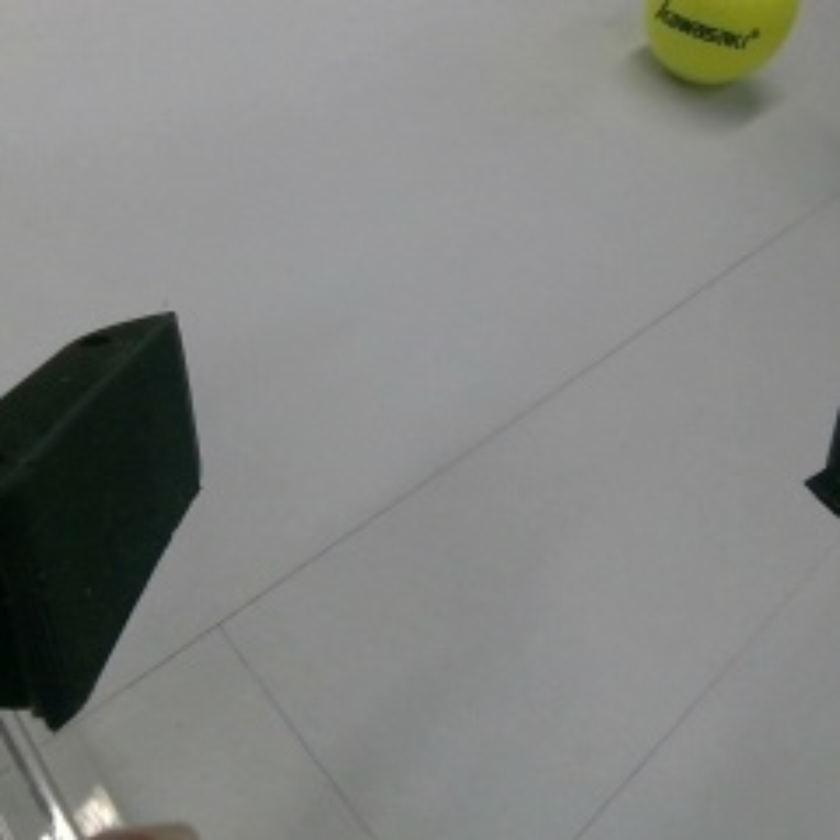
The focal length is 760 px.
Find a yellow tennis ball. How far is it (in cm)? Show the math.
Pixel: (694, 50)
Edge pixels: (652, 42), (782, 42)
Apparent size = 782 - 652 = 130 px
Actual size ~ 5.6 cm
Distance = focal length * actual size / apparent size = 760 * 5.6 / 130 = 32.7 cm
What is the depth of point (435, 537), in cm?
20.9
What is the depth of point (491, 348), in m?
0.25
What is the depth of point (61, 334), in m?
0.23
